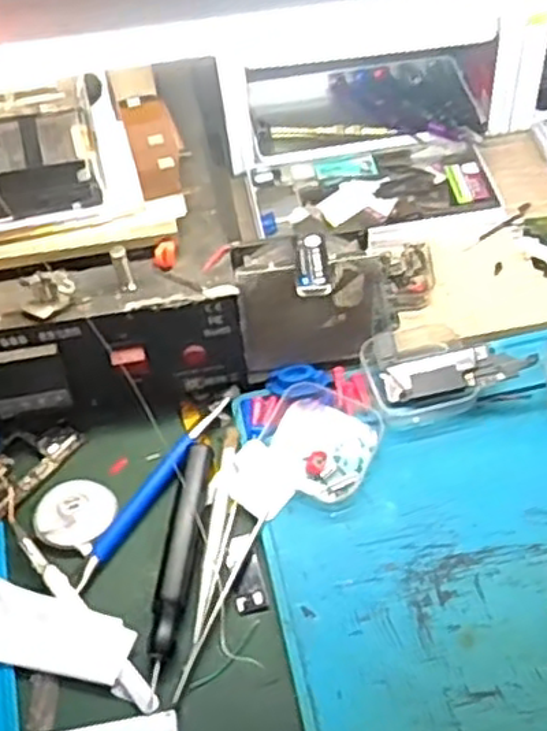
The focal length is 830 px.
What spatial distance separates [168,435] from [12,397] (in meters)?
0.091

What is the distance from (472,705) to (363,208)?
0.367 m

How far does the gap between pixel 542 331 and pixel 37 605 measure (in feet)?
1.122

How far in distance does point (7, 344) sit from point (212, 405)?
0.123 meters

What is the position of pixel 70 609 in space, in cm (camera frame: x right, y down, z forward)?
(-10.5, 12.7, 42.9)

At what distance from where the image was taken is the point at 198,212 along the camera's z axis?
0.491m

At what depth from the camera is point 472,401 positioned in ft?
1.582

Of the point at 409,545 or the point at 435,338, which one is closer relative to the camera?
the point at 409,545

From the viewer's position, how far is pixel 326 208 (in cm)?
62.0

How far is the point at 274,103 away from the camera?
739 mm

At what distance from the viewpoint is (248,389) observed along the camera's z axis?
0.510 m

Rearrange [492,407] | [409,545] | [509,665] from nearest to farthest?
[509,665], [409,545], [492,407]

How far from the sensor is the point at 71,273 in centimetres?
46.1

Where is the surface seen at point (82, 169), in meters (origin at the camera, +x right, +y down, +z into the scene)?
(-0.106, -0.108, 0.482)

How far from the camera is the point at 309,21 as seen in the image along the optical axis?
0.649 m

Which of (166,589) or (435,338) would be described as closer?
(166,589)

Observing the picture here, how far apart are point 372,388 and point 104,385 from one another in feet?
0.528

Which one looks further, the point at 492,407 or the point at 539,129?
the point at 539,129

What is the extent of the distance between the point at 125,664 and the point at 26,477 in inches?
5.24

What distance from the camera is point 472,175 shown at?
63.0cm

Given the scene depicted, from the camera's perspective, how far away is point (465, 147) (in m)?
0.646

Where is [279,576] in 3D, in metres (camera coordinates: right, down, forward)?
(0.003, 0.112, 0.434)

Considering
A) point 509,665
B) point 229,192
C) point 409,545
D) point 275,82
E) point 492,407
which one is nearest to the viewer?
point 509,665
